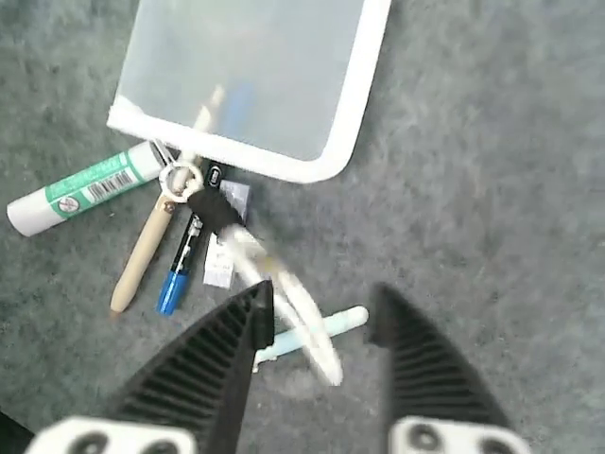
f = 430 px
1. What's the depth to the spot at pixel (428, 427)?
Approx. 7.6 cm
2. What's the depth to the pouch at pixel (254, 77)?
Approx. 24.7 cm
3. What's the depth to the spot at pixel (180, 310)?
Approx. 25.2 cm
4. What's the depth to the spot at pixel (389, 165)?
Approx. 26.2 cm
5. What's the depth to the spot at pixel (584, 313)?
Approx. 28.8 cm
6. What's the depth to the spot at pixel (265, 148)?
Approx. 25.1 cm
